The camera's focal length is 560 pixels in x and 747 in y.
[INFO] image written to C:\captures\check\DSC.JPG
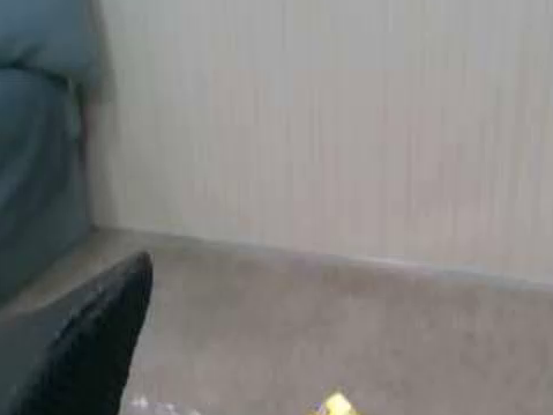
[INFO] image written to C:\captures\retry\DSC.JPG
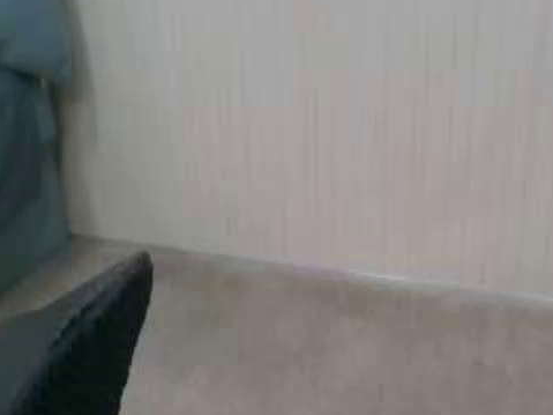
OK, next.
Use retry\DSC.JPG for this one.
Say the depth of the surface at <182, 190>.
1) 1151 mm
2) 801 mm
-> 1) 1151 mm
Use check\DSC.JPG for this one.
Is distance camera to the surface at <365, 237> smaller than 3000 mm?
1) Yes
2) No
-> 1) Yes
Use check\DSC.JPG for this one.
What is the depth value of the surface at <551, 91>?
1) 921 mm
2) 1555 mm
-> 1) 921 mm
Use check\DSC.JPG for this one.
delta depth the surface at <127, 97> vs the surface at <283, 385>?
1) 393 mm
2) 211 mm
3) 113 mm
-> 1) 393 mm
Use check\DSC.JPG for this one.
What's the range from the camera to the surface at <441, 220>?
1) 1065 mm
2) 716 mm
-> 1) 1065 mm
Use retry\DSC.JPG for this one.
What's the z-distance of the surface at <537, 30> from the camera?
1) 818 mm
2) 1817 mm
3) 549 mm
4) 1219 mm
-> 1) 818 mm
